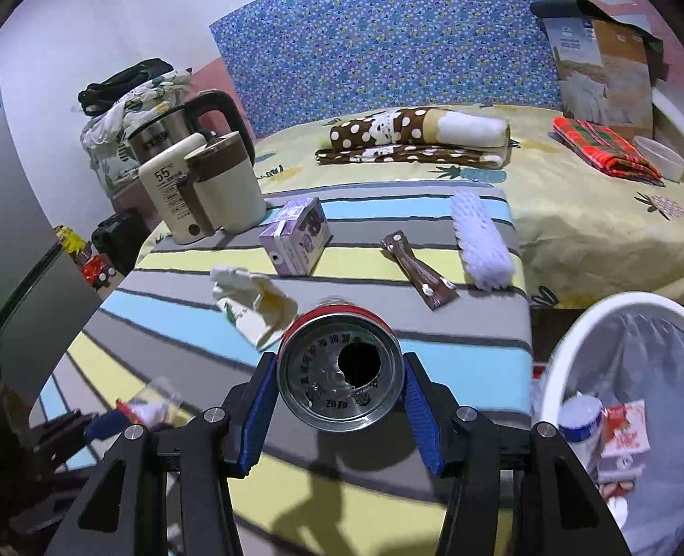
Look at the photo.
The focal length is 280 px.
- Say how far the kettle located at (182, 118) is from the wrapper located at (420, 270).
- 41 centimeters
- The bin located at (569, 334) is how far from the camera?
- 14 centimeters
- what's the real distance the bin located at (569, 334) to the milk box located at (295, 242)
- 23 centimeters
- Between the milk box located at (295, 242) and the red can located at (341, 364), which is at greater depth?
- The milk box
